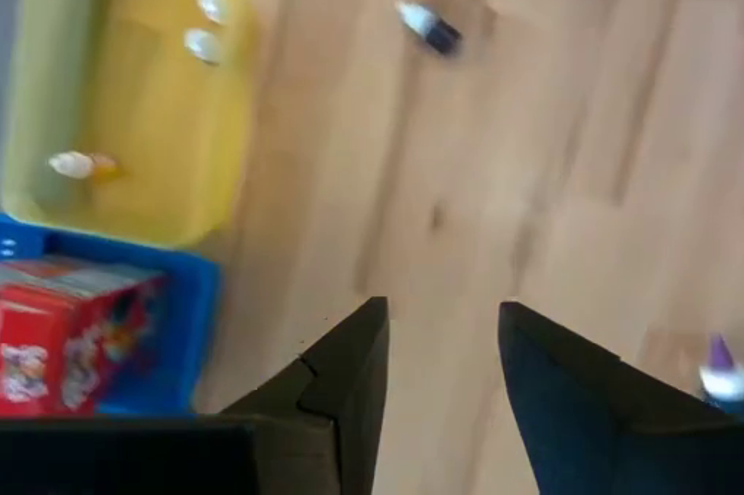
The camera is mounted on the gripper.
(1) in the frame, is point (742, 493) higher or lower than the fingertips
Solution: Lower.
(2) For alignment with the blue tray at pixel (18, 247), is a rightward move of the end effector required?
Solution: No.
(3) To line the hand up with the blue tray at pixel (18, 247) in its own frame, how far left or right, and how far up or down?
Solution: 27.3 cm left, 6.0 cm down.
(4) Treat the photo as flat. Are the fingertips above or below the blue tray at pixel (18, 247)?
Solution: Below.
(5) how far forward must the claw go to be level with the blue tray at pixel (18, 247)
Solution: 20.1 cm.
